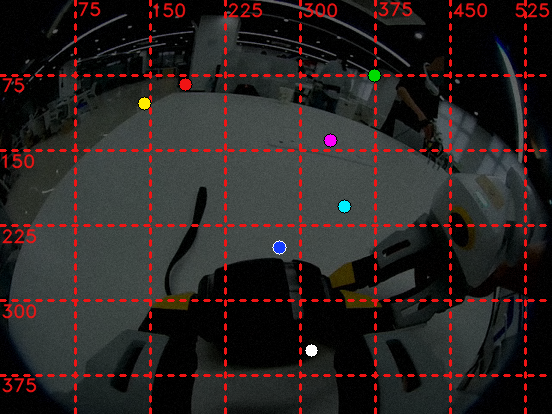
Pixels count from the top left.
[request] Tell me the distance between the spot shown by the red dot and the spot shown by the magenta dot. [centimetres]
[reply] 522.9
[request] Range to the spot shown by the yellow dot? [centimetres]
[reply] 260.4
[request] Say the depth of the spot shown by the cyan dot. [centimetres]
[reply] 29.0
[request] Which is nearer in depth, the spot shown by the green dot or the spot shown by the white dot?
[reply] spot shown by the white dot
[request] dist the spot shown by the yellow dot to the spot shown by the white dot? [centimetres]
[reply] 436.1
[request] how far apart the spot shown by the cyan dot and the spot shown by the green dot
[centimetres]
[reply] 697.0
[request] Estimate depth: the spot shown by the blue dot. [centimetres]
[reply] 20.8
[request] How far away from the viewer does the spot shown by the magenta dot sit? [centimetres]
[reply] 52.9
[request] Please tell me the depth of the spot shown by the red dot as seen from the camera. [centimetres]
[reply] 371.3
